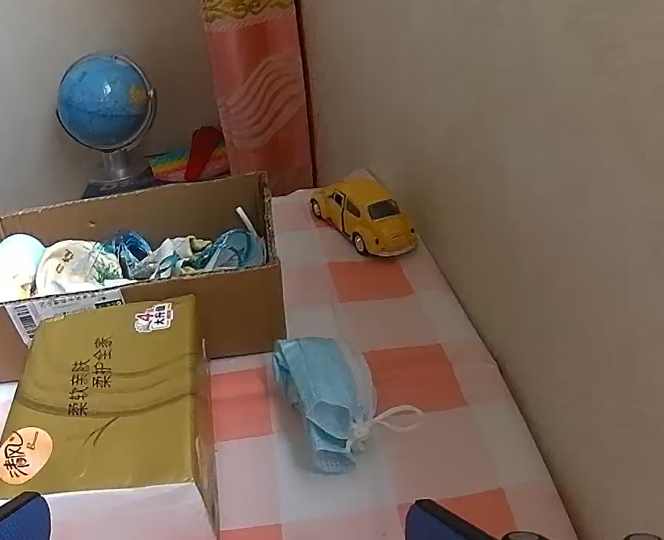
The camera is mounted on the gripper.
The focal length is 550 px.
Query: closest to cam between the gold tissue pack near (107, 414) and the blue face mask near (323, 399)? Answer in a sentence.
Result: In the comparison between the gold tissue pack near (107, 414) and the blue face mask near (323, 399), the closer to the camera is the gold tissue pack.
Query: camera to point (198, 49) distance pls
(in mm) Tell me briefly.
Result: The camera is separated from point (198, 49) by 1193 mm.
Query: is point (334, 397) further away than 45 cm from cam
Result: no
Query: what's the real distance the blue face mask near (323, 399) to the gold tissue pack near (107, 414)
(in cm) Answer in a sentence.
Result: The vector from the blue face mask near (323, 399) to the gold tissue pack near (107, 414) has a length of 9.9 cm.
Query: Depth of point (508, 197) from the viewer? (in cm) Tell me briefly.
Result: Point (508, 197) lies at roughly 30.2 cm from the camera.
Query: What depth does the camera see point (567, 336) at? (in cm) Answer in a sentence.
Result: From the viewpoint of this photo, point (567, 336) is 25.4 cm away.
